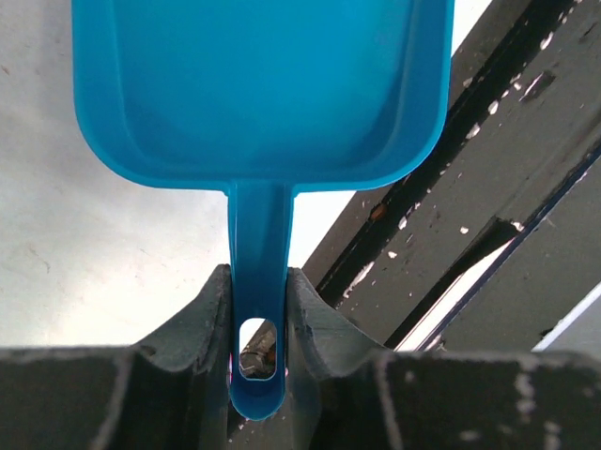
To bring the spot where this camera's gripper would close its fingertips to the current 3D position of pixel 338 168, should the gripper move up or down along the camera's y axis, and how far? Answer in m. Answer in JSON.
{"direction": "up", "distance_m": 0.037}

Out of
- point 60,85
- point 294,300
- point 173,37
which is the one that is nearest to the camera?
point 294,300

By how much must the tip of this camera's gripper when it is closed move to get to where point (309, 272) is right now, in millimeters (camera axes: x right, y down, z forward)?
(18, 7, 67)

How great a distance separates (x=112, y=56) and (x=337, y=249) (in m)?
0.136

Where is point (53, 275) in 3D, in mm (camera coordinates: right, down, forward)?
(-125, 25, 193)

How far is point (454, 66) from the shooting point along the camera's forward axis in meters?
0.187

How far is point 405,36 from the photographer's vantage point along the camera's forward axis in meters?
0.136

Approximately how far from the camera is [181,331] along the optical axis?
8.2cm

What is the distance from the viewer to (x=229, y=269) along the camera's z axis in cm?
13.2

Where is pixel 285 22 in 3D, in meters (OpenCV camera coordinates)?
(-0.005, -0.067, 0.133)

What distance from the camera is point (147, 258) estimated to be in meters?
0.197

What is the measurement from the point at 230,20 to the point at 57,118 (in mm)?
93

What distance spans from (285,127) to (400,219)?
9.8 centimetres

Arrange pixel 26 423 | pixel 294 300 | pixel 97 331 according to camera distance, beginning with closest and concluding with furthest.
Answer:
pixel 26 423 → pixel 294 300 → pixel 97 331

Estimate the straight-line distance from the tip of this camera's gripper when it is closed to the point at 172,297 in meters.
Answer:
0.082

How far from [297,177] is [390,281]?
0.114 m

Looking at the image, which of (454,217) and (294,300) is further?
(454,217)

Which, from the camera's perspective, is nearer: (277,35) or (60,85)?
(277,35)

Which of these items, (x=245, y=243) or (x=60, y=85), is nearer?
(x=245, y=243)

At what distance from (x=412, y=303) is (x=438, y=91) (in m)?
0.133

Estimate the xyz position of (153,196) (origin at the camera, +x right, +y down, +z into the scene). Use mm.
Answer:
(-70, -14, 186)

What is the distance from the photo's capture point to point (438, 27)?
129 millimetres

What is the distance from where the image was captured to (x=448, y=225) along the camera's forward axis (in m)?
0.213

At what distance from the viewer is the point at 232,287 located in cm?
11.9

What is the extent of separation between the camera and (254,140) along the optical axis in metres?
0.133

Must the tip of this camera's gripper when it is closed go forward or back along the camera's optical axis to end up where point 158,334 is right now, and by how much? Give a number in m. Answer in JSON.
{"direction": "back", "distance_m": 0.068}

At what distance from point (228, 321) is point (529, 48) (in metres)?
0.182
